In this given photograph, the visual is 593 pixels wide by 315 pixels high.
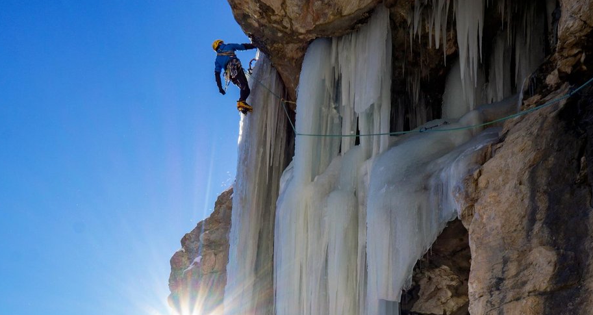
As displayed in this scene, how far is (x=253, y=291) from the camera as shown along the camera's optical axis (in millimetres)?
9057

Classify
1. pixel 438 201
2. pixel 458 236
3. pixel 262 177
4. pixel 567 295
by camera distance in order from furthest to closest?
1. pixel 262 177
2. pixel 458 236
3. pixel 438 201
4. pixel 567 295

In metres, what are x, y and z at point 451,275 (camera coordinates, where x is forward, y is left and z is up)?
(7.86, -1.94, -1.48)

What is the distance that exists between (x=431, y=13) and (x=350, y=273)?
3381 mm

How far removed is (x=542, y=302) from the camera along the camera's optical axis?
14.0 ft

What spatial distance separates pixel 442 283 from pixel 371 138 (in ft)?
6.86

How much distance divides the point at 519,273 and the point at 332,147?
160 inches

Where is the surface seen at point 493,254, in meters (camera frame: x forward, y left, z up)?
(4.68, -1.47, -0.73)

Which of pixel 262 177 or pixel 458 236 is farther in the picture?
pixel 262 177

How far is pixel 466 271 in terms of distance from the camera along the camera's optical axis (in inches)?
303

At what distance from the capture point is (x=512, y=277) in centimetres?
448

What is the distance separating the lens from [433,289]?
804 cm

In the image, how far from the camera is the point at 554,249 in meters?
4.32

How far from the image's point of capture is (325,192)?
7652 mm

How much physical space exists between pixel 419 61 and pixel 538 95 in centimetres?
339

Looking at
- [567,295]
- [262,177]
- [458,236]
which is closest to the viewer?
[567,295]

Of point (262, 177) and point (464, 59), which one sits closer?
point (464, 59)

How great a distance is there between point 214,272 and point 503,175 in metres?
9.90

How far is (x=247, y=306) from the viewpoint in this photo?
29.7 ft

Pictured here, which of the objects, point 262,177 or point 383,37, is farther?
point 262,177

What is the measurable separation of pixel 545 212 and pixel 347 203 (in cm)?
302

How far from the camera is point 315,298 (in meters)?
7.11

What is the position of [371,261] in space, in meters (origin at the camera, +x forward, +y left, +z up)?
(6.41, -0.77, -1.06)
